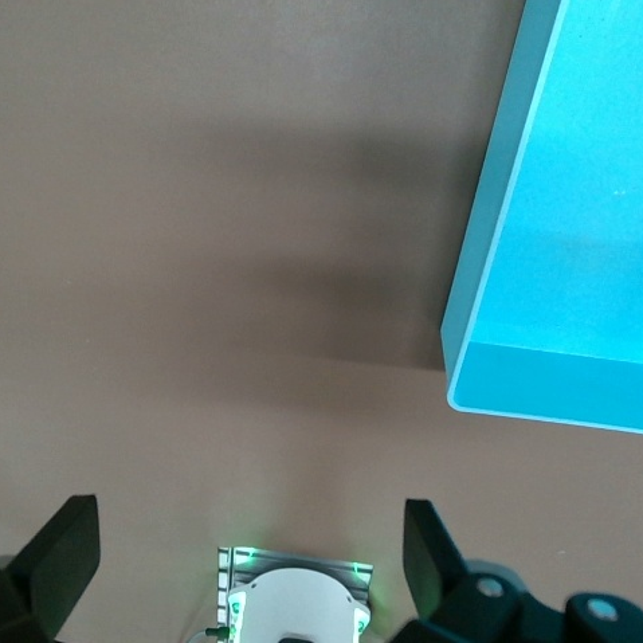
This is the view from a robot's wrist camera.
Does the hand have to go higher or lower in its camera image to point at the blue box @ (580, 320)?
Answer: up
lateral delta fingertips to the blue box @ (580, 320)
Answer in centimeters.
Answer: 27.7 right
Project the fingertip-to-blue box @ (580, 320) vector onto the approach axis: how long is it (centimeters)?
Answer: 30.8
